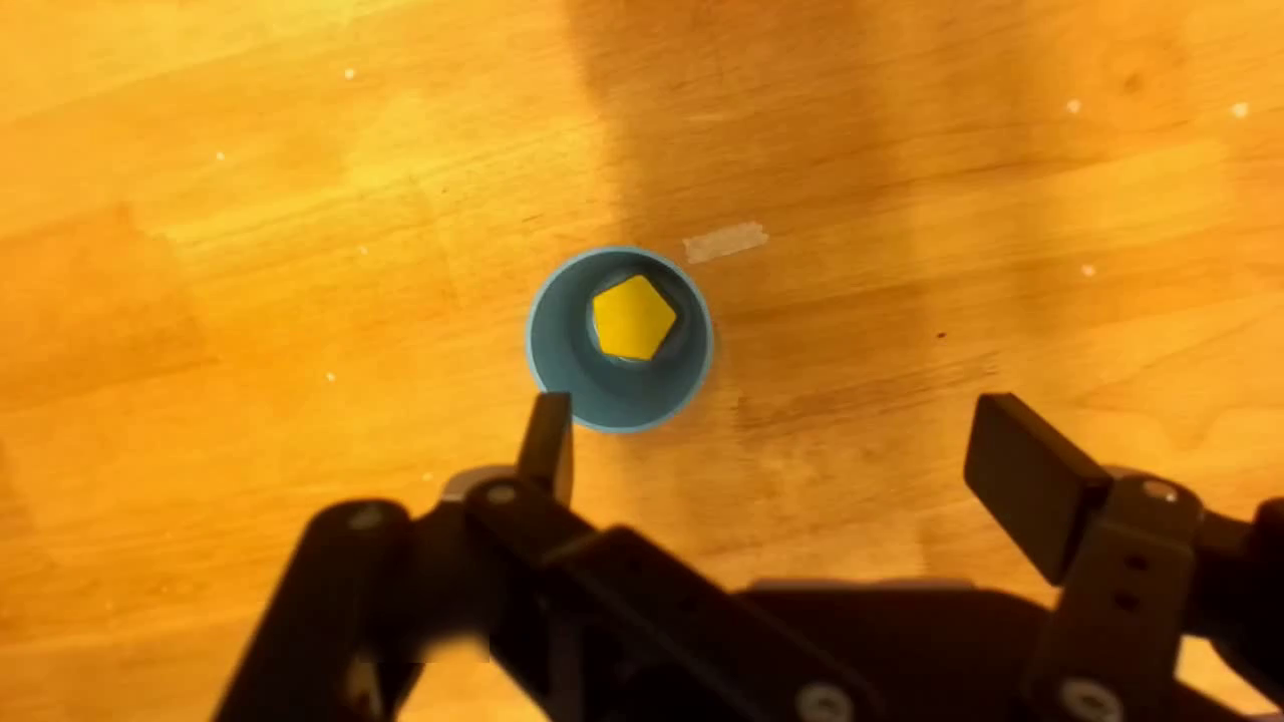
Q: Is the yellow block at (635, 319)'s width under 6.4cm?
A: yes
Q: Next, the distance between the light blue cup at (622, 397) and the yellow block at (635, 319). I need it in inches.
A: About 1.8in.
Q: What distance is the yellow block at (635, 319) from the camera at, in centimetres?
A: It's about 37.8cm away.
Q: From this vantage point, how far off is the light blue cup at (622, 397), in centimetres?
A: I'd estimate 35.5cm.
